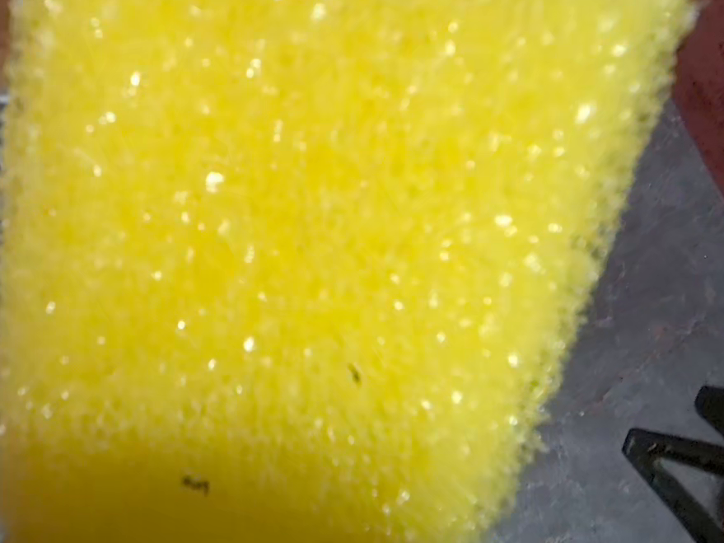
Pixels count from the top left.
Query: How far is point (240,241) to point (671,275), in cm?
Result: 67.1 centimetres.
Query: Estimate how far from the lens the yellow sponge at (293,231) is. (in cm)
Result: 6.1 centimetres.
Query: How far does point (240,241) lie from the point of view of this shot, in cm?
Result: 5.9 centimetres.
